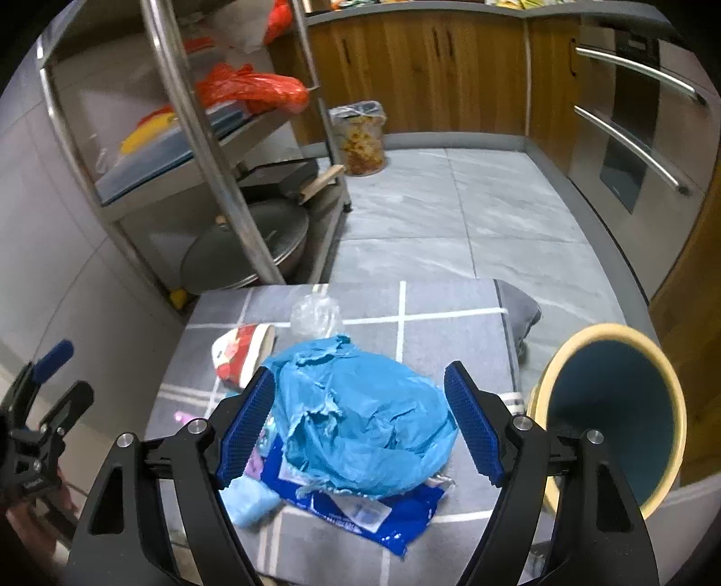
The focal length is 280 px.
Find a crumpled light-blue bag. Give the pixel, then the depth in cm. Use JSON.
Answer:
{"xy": [361, 419], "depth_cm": 20.3}

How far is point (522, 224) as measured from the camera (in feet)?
2.58

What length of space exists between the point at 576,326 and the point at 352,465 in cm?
63.3

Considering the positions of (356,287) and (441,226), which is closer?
(356,287)

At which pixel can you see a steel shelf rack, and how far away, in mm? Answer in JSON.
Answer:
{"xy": [216, 180], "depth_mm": 306}

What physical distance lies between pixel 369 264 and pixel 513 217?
524 mm

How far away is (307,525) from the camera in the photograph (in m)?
0.21

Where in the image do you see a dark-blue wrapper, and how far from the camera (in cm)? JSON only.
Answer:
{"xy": [361, 510], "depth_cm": 19.8}

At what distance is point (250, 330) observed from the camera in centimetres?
35.3

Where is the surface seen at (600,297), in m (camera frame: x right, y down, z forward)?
(0.658, -0.001, 0.552)

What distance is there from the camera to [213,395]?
1.081ft

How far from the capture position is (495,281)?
36.4cm

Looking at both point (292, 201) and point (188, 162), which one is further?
point (292, 201)

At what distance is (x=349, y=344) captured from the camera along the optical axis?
31.1 centimetres

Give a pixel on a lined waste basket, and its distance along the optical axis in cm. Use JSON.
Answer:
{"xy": [361, 135], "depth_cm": 99.6}

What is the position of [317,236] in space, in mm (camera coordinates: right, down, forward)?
(-117, -163, 716)

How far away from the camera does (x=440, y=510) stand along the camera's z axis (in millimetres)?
204

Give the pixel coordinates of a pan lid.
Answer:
(239, 255)

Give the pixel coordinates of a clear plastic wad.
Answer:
[316,316]

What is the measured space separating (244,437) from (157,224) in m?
0.75

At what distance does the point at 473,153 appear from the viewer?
1.17m

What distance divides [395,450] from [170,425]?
33.3 cm

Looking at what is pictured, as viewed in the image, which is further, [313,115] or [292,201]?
[313,115]
